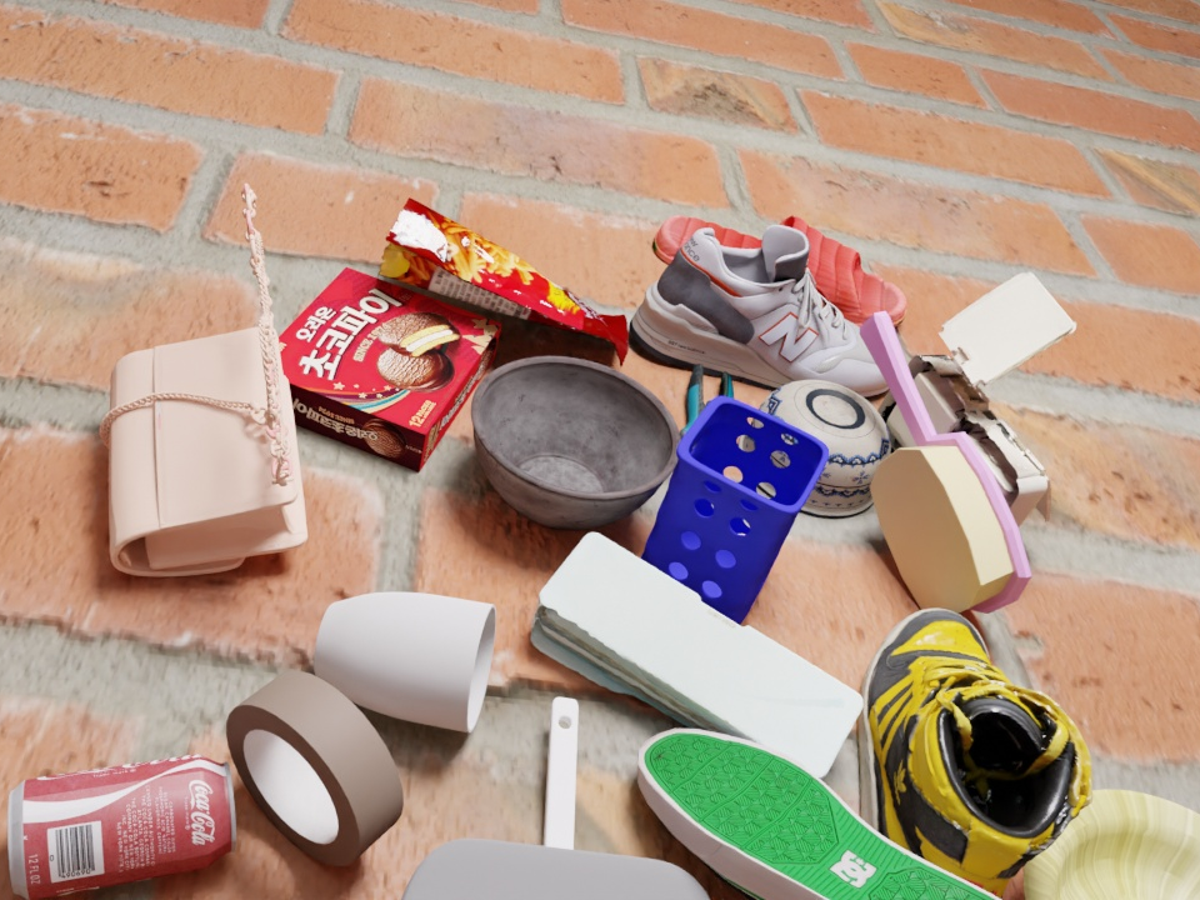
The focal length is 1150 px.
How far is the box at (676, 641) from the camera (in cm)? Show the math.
Edges: (548, 580), (839, 754)
True size across the line of sight ≈ 20.4 cm
Size in pixels = √((839 − 548)² + (754 − 580)²) = 339 px
Distance = focal length × true size ÷ size in pixels = 1150 × 20.4 ÷ 339 = 69.2 cm
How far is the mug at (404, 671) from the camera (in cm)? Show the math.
Edges: (312, 662), (491, 662)
True size across the line of sight ≈ 10.3 cm
Size in pixels = 491 − 312 = 179 px
Distance = focal length × true size ÷ size in pixels = 1150 × 10.3 ÷ 179 = 66.2 cm
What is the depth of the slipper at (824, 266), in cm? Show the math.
Edges: (656, 231), (905, 309)
True size across the line of sight ≈ 24.7 cm
Size in pixels = √((905 − 656)² + (309 − 231)²) = 261 px
Distance = focal length × true size ÷ size in pixels = 1150 × 24.7 ÷ 261 = 108.8 cm
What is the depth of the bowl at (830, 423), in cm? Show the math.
Edges: (823, 380), (823, 517)
True size across the line of sight ≈ 10.6 cm
Size in pixels = 517 − 380 = 137 px
Distance = focal length × true size ÷ size in pixels = 1150 × 10.6 ÷ 137 = 89.0 cm
